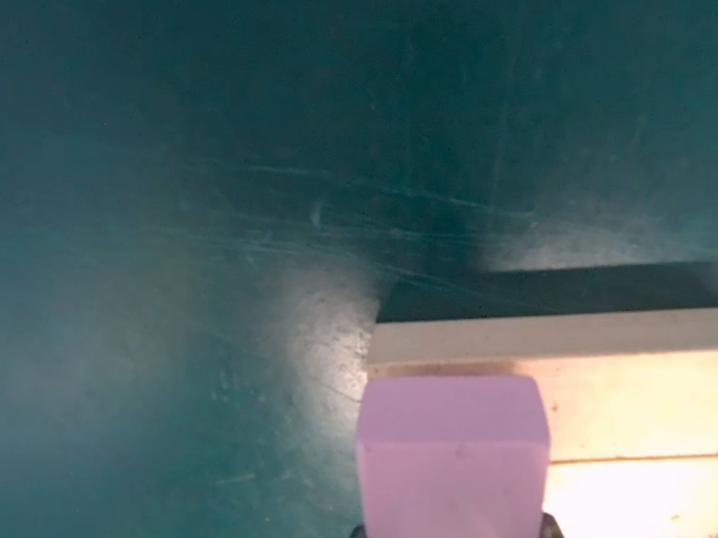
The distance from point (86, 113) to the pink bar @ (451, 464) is 87 mm.
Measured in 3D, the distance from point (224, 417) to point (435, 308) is 60 mm.
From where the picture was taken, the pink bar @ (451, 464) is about 70 mm away.
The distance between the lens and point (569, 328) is 89 mm.
